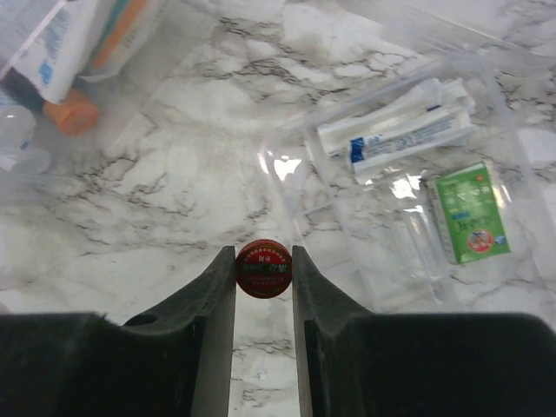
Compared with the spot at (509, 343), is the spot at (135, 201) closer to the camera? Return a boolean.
False
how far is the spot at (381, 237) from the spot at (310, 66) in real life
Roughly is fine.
~13 cm
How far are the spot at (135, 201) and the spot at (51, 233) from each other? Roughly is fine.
7 cm or so.
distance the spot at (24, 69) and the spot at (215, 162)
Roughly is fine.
I get 13 cm.
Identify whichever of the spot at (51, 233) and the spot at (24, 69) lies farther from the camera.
The spot at (51, 233), it's more distant.
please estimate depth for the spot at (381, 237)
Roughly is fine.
The depth is 24 cm.
